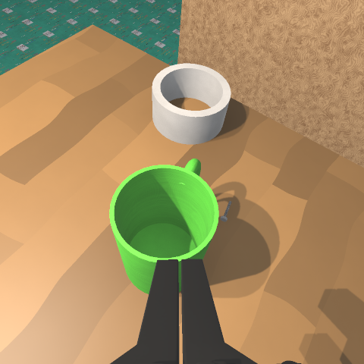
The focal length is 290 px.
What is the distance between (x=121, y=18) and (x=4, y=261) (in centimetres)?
221.5

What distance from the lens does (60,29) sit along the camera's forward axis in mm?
1946

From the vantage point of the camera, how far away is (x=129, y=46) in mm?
461

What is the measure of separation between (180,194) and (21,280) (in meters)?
0.164

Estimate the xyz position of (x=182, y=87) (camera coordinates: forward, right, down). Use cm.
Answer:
(39.1, 0.1, -12.9)

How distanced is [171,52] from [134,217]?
1869mm

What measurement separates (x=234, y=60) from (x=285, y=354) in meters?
0.638

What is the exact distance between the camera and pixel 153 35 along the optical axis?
1.989 metres

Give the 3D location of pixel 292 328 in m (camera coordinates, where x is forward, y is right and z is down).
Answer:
(0.257, 0.099, 0.132)

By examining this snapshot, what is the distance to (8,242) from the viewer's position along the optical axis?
0.920 ft

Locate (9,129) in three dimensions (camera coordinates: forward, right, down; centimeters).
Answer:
(35.4, -20.9, -6.4)

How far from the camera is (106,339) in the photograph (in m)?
0.243

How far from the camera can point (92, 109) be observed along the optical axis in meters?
0.382

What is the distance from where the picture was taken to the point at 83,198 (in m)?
0.311

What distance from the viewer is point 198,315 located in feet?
0.236

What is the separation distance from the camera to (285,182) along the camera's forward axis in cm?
34.2
